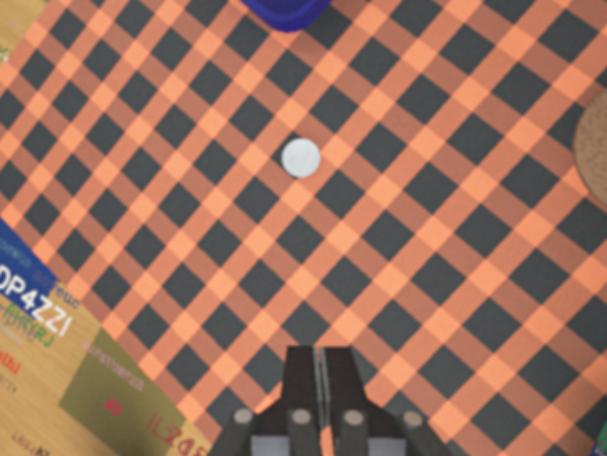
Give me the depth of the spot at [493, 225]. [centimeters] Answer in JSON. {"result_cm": 28.0}
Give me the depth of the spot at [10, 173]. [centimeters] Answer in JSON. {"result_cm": 32.7}
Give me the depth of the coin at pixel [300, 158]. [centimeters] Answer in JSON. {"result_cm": 29.2}
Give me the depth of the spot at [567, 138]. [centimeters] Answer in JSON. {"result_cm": 27.2}
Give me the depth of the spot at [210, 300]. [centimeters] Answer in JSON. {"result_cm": 30.9}
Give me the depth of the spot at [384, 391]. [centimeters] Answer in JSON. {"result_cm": 29.6}
